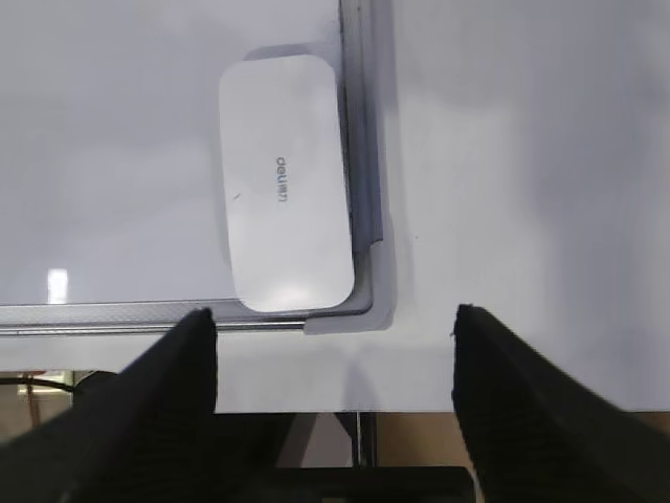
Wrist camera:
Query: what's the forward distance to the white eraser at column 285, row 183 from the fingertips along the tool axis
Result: About 0.142m.
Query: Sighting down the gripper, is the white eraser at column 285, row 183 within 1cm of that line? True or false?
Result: False.
